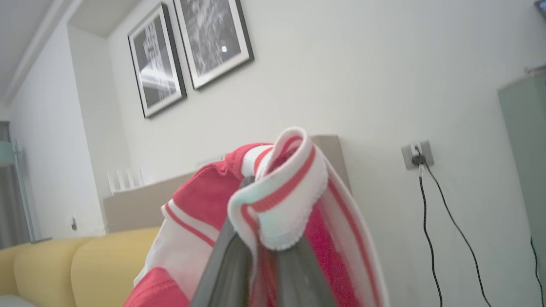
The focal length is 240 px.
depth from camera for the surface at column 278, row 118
The camera is 113.4cm from the surface at column 278, row 118.
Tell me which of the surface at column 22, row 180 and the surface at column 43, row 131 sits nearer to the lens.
That's the surface at column 43, row 131.
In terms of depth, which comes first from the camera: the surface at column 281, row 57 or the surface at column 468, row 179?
The surface at column 468, row 179, I think.
